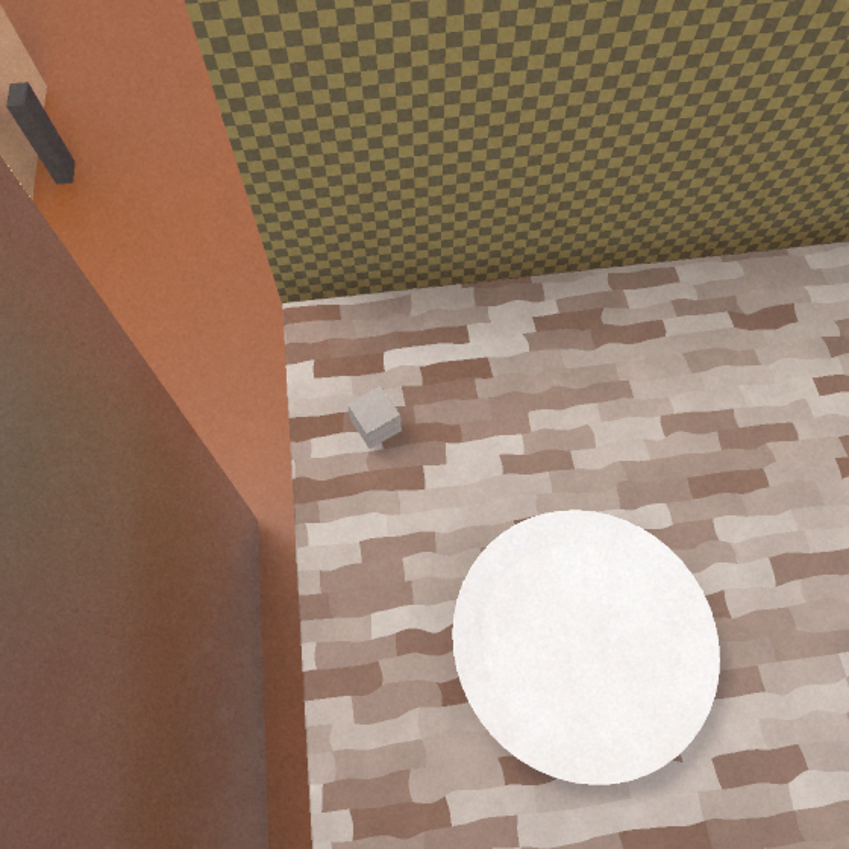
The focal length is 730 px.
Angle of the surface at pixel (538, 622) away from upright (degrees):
90
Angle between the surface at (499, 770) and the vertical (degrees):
90
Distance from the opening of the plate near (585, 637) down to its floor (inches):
0.8
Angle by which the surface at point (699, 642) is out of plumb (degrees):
57
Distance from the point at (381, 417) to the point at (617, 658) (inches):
14.2
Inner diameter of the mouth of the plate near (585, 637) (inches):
10.5
